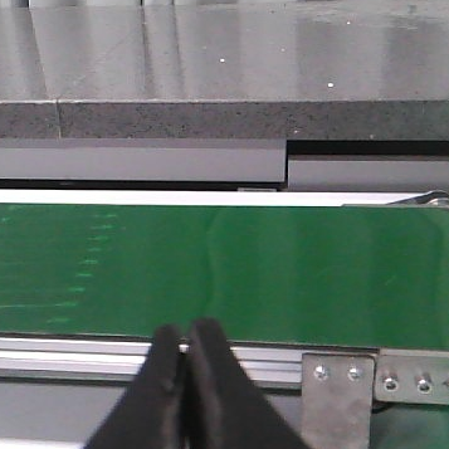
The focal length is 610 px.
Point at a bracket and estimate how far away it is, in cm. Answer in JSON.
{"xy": [335, 379], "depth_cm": 29.1}
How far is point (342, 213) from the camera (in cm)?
40.8
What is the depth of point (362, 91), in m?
0.570
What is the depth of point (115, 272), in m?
0.362
